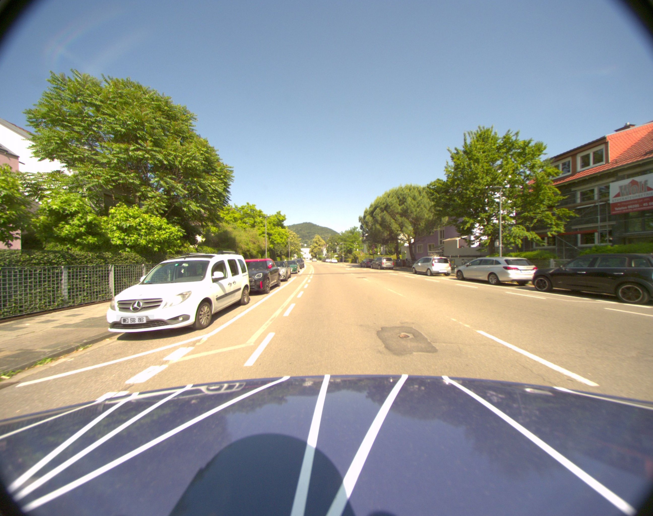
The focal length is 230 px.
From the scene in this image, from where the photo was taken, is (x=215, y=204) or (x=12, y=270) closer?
(x=12, y=270)

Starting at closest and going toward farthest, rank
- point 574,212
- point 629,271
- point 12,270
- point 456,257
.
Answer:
1. point 12,270
2. point 629,271
3. point 574,212
4. point 456,257

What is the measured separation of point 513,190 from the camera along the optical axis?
52.9ft

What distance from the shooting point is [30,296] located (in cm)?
613

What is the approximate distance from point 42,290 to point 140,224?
12.7 feet

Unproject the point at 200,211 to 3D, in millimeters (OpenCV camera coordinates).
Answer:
(-7241, -2799, 13078)

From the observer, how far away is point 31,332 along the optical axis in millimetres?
5365

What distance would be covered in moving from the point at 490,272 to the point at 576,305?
4795 millimetres

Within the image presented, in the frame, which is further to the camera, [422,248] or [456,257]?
[422,248]

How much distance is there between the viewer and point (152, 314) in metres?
4.44

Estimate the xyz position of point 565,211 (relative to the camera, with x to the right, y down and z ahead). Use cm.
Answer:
(1598, -331, 1538)

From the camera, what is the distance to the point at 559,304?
7.59m

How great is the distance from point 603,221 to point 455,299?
16.3m

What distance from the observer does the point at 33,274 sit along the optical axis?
20.3ft

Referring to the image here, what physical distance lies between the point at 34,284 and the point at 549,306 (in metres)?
15.1

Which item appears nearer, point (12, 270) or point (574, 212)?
point (12, 270)

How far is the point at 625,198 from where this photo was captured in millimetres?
14039

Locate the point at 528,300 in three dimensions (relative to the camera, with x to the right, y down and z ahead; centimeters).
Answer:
(723, 146, 828)

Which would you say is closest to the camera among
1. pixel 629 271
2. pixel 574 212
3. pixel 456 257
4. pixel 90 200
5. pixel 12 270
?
pixel 12 270

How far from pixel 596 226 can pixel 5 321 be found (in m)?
29.0

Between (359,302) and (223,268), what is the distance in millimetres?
4709

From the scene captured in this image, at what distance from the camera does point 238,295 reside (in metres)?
7.39

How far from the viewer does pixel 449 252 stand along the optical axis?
29.9 metres
